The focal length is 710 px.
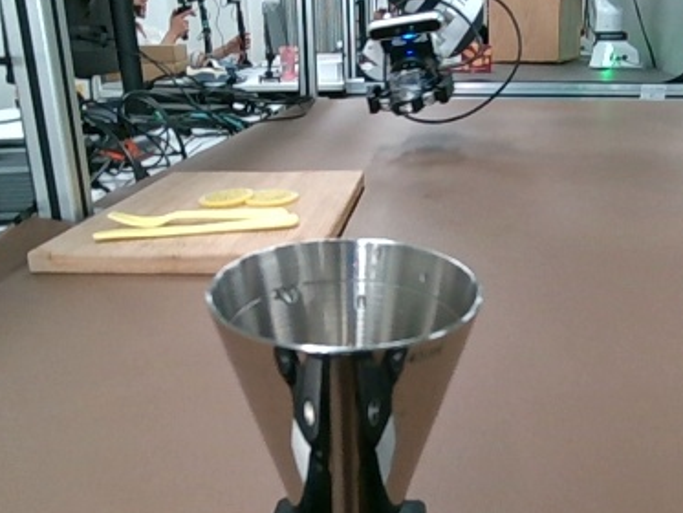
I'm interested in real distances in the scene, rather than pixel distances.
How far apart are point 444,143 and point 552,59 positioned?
2.26m

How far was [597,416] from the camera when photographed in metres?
0.35

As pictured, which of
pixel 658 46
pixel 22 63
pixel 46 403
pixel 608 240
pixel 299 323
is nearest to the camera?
pixel 299 323

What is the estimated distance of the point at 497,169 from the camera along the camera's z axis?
3.108 ft

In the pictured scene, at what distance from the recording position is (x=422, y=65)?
104.0 centimetres

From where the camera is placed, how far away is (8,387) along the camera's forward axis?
0.41 metres

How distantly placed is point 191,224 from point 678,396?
0.44m

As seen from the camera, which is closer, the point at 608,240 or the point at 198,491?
the point at 198,491

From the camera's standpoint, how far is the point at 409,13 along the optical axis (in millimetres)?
1069

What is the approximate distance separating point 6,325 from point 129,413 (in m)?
0.17

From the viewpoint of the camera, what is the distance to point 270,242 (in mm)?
597

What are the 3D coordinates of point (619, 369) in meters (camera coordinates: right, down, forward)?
(0.160, 0.065, 0.396)

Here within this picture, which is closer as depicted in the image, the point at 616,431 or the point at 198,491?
the point at 198,491

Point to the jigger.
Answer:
[345,347]

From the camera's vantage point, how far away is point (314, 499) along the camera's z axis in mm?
126

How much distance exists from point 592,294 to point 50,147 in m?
0.51

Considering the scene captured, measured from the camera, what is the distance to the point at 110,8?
4.580ft

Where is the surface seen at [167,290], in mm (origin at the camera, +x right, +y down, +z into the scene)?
(-131, 26, 550)
